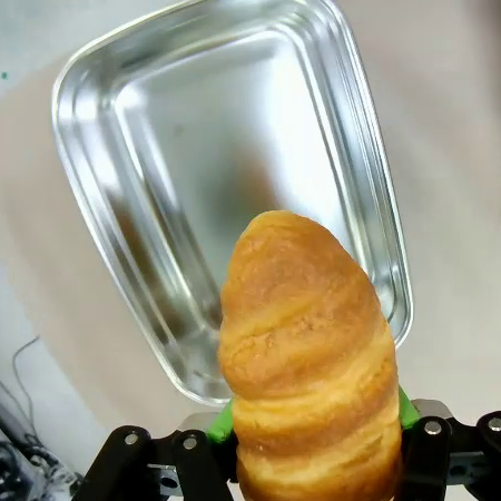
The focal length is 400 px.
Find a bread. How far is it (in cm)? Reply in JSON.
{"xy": [307, 351], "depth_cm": 9.3}
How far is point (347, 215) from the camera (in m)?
0.22
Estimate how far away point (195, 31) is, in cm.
16.4
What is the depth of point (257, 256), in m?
0.10
